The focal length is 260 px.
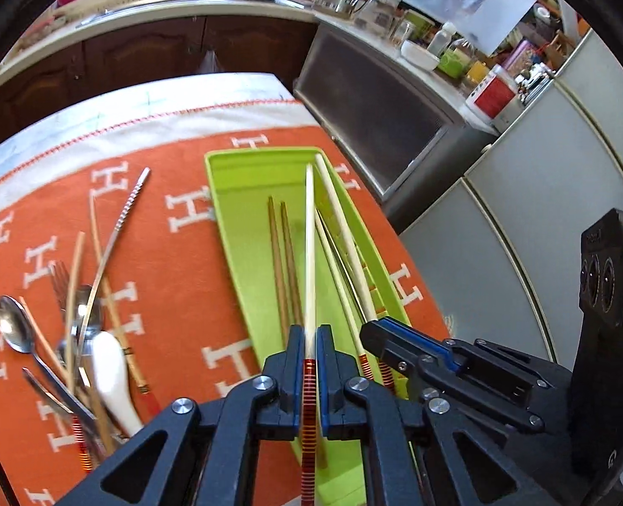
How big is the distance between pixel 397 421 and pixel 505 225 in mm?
539

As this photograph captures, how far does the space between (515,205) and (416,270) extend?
33.1cm

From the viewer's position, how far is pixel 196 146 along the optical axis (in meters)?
0.26

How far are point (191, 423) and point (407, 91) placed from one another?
2.214 feet

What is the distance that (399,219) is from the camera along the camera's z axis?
71.1 cm

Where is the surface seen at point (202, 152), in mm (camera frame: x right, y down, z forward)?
(-124, -117, 261)

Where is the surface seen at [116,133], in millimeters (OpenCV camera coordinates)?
(-249, -160, 236)

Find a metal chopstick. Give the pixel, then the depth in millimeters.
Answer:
(111, 244), 175 millimeters

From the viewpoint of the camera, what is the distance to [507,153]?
1.220ft

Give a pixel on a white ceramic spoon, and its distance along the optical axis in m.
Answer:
[113,374], 0.124 m

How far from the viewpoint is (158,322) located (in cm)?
16.8

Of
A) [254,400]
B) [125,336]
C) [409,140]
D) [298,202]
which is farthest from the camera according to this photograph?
[409,140]

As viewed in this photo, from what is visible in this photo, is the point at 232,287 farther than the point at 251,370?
Yes

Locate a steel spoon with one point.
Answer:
(13,324)

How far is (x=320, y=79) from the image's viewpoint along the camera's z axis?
2.355ft

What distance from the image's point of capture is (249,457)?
0.05 metres

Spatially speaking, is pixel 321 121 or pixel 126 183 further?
pixel 321 121

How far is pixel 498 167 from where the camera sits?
0.40 m

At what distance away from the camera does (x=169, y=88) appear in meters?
0.32

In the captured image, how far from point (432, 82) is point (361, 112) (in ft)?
0.76

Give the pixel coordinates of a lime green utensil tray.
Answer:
[241,219]
